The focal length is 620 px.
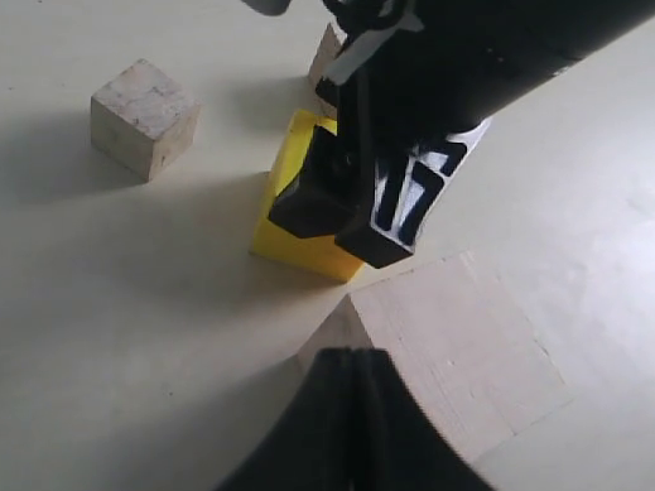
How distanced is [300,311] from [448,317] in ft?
0.315

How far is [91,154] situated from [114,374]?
123mm

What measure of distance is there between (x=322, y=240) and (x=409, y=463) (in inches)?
9.43

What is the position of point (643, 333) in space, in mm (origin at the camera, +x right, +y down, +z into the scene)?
(210, 59, 410)

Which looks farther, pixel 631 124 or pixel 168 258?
pixel 631 124

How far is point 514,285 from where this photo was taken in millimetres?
395

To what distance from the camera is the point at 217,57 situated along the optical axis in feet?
1.332

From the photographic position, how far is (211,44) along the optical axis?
1.343 feet

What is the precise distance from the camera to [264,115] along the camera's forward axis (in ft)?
1.298

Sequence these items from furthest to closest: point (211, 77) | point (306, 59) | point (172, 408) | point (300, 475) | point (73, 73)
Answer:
point (306, 59) > point (211, 77) > point (73, 73) > point (172, 408) > point (300, 475)

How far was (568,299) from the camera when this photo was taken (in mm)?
404

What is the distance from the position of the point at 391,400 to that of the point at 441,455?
0.049ft

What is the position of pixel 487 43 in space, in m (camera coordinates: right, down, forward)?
(0.050, -0.063, 0.192)

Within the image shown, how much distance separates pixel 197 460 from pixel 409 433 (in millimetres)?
225

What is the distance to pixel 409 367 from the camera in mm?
253

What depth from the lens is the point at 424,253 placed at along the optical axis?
0.385 metres

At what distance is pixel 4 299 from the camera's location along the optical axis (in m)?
0.294

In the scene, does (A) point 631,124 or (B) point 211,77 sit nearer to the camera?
(B) point 211,77

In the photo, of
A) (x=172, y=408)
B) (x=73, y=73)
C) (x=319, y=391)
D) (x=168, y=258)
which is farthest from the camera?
(x=73, y=73)

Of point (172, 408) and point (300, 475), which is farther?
point (172, 408)

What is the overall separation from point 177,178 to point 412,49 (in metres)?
0.184

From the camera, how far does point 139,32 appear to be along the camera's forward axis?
1.295 ft

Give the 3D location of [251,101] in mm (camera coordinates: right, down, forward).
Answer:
(-48, -92, 397)
